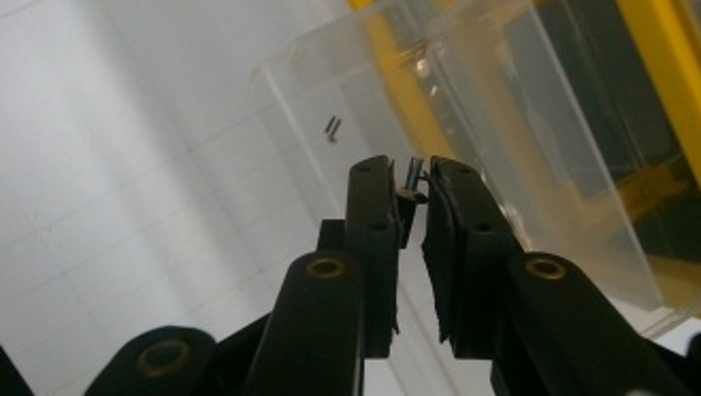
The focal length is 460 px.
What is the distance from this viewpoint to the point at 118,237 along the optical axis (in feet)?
0.97

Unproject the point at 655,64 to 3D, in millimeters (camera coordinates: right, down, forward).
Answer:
(82, -36, 120)

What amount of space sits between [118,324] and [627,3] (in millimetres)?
311

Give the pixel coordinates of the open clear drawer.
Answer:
(518, 143)

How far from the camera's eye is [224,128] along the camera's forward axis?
0.994 feet

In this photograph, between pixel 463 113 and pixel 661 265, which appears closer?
pixel 661 265

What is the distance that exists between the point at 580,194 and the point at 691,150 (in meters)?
0.03

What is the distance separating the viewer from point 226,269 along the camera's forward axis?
30.6 cm

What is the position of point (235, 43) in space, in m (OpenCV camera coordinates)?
(-0.074, -0.101, 0.301)

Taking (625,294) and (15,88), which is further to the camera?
(15,88)

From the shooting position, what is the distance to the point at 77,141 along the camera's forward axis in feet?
0.95

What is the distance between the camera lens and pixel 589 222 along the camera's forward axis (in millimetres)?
150

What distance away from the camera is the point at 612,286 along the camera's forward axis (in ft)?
0.50

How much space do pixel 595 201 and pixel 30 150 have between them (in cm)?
30.7

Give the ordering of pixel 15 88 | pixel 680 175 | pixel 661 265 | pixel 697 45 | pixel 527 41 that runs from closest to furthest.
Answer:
pixel 697 45 → pixel 527 41 → pixel 661 265 → pixel 680 175 → pixel 15 88

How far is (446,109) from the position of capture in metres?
0.28

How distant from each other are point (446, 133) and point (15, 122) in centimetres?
26.2

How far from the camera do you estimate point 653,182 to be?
21.7cm
